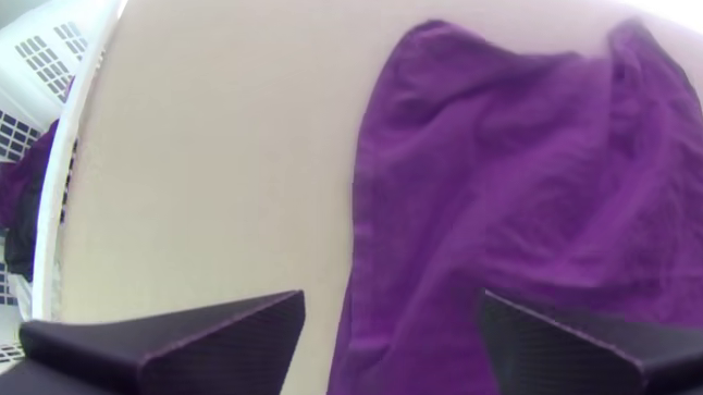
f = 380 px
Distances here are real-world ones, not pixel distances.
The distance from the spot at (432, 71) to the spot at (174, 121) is 25.9 cm.
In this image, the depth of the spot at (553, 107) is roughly 34.2 cm.
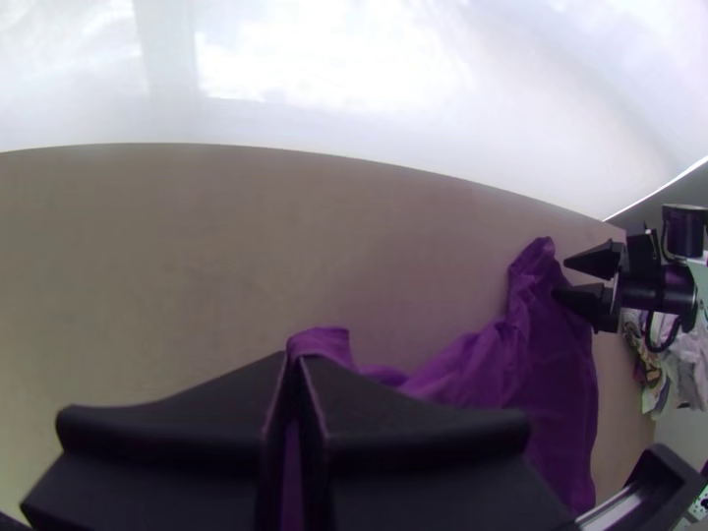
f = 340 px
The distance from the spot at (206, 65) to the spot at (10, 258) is 40.4 cm.
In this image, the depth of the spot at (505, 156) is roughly 68.3 cm.
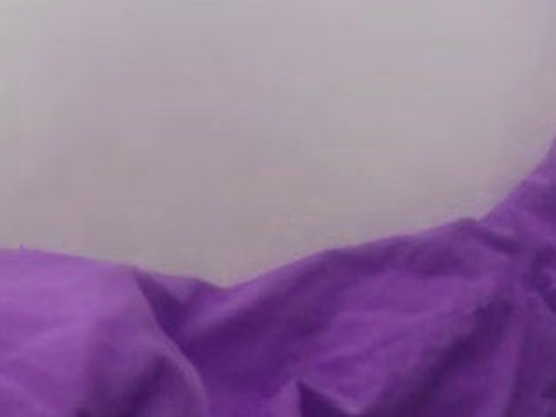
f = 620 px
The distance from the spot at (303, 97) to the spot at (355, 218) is 7.3 cm.
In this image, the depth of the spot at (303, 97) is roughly 34.4 cm.
